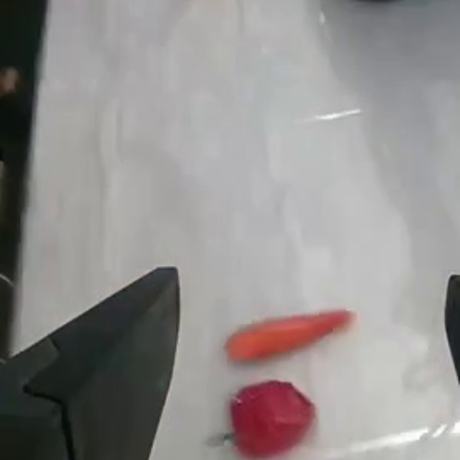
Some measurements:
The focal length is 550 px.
camera depth of the red berry at [270, 406] = 8.7 inches.
the red berry at [270, 406] physical width = 1.4 inches.
